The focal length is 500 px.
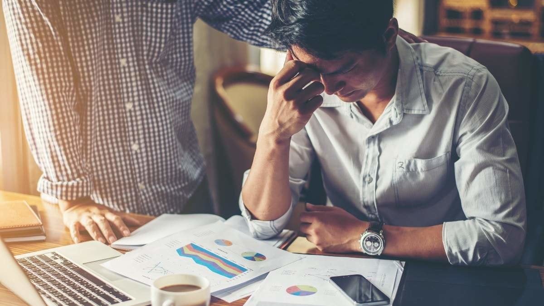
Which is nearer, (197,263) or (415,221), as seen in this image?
(197,263)

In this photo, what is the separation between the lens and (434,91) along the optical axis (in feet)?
4.03

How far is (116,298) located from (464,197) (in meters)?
0.78

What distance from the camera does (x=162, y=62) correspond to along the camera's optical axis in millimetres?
1597

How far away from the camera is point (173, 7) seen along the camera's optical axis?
1.59m

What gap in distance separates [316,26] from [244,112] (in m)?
2.01

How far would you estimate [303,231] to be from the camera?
117cm

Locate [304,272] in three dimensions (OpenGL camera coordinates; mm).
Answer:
(67, -242, -1018)

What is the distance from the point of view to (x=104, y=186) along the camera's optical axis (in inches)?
61.2

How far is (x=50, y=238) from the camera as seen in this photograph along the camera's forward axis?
123 cm

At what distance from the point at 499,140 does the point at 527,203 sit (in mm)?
404

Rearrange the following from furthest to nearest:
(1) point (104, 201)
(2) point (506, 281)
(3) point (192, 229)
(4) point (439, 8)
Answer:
(4) point (439, 8) → (1) point (104, 201) → (3) point (192, 229) → (2) point (506, 281)

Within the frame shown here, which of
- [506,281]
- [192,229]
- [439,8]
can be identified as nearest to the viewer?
[506,281]

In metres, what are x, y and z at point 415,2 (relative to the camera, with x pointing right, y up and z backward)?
(1.11, 1.17, -3.90)

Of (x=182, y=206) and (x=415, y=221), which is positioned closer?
(x=415, y=221)

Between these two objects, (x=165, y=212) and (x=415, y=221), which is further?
(x=165, y=212)

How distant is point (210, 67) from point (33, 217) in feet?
5.97

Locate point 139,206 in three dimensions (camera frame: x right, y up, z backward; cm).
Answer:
(-43, -17, -162)

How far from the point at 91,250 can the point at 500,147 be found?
95 cm

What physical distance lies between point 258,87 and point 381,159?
1920 mm

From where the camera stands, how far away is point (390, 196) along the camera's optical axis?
1300 mm

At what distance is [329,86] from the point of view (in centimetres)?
115

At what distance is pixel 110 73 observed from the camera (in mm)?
1525
